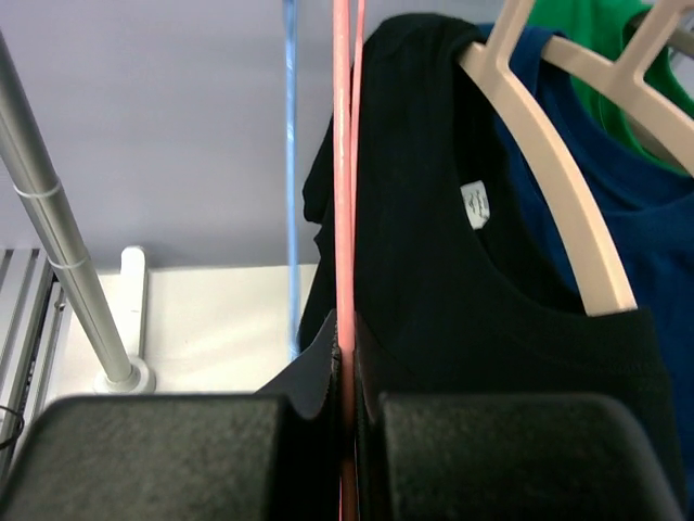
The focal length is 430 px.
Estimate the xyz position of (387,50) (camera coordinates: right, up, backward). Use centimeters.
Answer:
(3.0, 17.6, -34.7)

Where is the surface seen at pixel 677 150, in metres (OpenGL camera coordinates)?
(0.169, 0.060, -0.218)

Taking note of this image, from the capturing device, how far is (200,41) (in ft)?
1.278

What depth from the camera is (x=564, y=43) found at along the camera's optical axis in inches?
10.91

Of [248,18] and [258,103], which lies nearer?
[248,18]

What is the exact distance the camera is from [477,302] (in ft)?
0.659

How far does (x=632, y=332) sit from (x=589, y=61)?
0.667 feet

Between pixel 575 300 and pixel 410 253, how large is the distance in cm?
11.6

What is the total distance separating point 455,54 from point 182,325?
448 mm

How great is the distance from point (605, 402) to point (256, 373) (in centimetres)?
51.9

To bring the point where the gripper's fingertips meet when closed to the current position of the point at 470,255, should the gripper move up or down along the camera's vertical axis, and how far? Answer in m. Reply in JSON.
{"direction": "up", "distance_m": 0.024}

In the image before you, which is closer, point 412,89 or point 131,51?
point 412,89

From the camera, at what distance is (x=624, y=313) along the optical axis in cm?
13.6

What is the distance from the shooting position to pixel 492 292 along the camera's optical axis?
0.192 metres

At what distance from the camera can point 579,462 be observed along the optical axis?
0.031m

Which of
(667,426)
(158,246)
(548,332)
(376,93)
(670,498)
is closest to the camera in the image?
(670,498)

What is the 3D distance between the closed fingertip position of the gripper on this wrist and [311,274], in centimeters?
48.4

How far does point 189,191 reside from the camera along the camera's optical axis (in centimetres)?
52.8

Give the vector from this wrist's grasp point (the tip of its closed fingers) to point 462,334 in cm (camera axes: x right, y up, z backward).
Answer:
(5.6, -1.4, -5.7)

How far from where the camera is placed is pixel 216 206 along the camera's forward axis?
1.829ft

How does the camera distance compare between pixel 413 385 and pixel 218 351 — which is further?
pixel 218 351

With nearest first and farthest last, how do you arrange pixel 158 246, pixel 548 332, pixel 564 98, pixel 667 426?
pixel 667 426
pixel 548 332
pixel 564 98
pixel 158 246

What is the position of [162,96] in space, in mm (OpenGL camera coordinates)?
(-190, 170, -423)

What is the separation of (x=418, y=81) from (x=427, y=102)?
0.026 metres

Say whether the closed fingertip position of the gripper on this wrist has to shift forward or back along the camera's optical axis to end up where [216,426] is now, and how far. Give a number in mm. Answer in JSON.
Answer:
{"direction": "back", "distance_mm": 117}

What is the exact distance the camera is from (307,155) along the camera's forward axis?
1.710 feet

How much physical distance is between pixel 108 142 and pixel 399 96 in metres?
0.328
